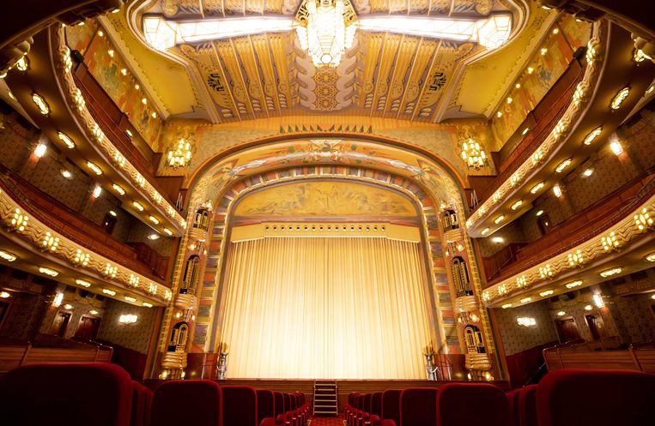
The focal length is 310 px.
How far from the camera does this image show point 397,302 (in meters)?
13.4

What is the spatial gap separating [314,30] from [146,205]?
7617 millimetres

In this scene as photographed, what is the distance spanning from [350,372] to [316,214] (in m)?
6.82

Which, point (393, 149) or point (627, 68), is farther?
point (393, 149)

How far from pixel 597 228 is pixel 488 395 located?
23.2 ft

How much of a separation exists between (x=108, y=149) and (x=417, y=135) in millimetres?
11068

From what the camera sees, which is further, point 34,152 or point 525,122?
point 525,122

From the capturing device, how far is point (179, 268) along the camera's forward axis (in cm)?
1105

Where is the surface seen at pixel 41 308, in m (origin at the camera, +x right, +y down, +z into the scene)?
(-8.93, 2.98, 9.65)

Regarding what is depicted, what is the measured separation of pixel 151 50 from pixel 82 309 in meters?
9.39

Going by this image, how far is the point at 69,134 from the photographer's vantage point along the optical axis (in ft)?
24.8

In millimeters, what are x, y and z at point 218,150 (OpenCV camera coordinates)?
(-4553, -2617, 12898)

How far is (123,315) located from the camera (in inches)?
452

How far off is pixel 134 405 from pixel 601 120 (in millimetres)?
9537

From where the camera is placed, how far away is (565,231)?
29.3ft

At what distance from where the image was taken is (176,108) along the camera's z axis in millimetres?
12859

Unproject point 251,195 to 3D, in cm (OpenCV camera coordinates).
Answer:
(-367, -87, 1484)

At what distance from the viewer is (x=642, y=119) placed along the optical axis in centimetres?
827

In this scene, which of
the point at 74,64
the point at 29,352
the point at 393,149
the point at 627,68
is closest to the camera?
the point at 627,68

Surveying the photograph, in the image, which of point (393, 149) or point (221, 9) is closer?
point (221, 9)

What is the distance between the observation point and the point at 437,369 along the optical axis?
10.9 m

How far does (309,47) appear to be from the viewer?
9391 millimetres

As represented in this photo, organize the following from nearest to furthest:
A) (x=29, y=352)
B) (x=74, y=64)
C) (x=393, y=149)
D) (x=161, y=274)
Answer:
1. (x=29, y=352)
2. (x=74, y=64)
3. (x=161, y=274)
4. (x=393, y=149)
